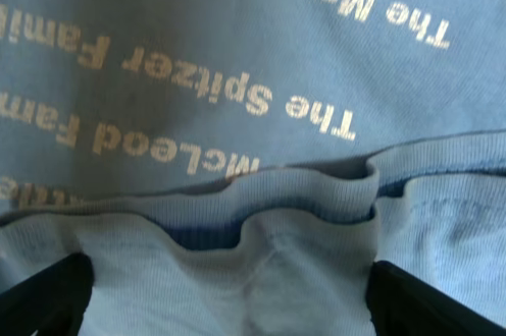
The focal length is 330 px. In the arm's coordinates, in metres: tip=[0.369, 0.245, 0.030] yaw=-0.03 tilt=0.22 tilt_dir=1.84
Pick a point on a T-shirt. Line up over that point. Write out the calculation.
T-shirt: pixel (106, 85)
Going straight down, the gripper lands at: (228, 272)
Error right in the picture ≈ -0.034 m
Error up in the picture ≈ 0.052 m
Picture right, in the arm's axes = (cos(yaw), sin(yaw)) = (cos(-0.03), sin(-0.03)) = (1.000, -0.030)
Picture up, in the arm's axes = (-sin(yaw), cos(yaw)) = (0.030, 1.000)
Move = error right × picture right + error up × picture up = -0.034 × (1.000, -0.030) + 0.052 × (0.030, 1.000) = (-0.032, 0.053) m
Goal = tip + move = (0.369, 0.245) + (-0.032, 0.053) = (0.337, 0.298) m
Length of the move = √((-0.032)² + 0.053²) = 0.062 m
Lined up to begin with (within 0.02 m)? 0.062 ≥ 0.02, so no
